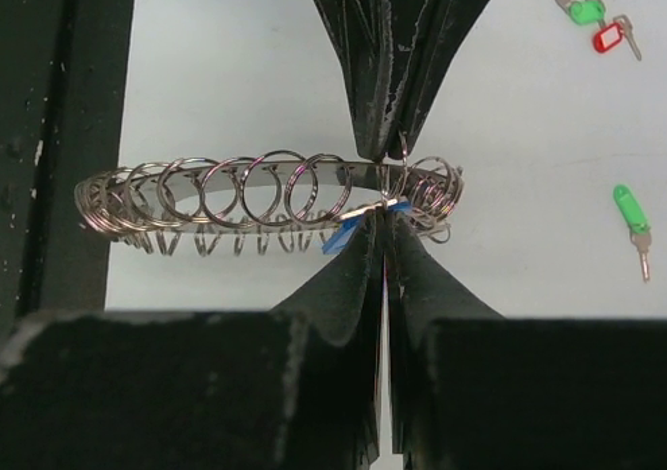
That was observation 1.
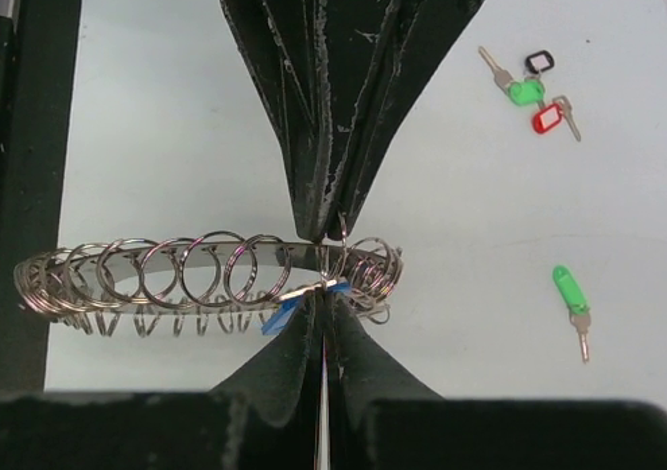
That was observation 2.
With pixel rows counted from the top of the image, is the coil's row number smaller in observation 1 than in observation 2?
yes
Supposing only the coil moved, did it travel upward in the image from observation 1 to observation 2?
no
